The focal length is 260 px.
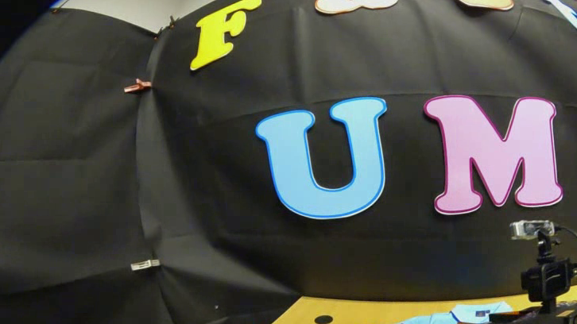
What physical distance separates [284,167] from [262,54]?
1.264 ft

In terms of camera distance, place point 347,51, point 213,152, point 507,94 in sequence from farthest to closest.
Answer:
point 213,152
point 347,51
point 507,94

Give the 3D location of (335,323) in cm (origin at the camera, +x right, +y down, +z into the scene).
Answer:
(10.8, 45.8, 51.0)

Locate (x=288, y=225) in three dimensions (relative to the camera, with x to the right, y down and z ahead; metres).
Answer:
(-0.001, 0.196, 0.671)

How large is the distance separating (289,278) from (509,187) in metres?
0.675

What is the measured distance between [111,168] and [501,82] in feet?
3.606

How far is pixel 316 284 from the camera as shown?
0.660 metres

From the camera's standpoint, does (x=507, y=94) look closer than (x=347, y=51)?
Yes

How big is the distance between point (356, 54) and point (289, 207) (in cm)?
48.4

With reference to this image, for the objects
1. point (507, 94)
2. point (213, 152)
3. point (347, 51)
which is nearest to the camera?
point (507, 94)

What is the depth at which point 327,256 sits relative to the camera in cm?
63.4

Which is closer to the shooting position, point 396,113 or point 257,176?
point 396,113

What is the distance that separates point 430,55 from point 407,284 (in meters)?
0.678

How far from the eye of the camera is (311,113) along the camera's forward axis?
623 mm

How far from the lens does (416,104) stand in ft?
1.705

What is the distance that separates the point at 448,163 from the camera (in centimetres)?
48.9

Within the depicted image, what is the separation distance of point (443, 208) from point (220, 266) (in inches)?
26.82

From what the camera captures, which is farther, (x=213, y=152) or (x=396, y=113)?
(x=213, y=152)

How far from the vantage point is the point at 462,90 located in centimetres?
46.7

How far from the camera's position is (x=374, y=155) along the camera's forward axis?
1.839ft

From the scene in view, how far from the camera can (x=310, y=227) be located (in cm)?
64.6

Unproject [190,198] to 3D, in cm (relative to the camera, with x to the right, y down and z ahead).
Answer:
(-32.8, 12.0, 79.5)

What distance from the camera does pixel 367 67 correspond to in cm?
56.4
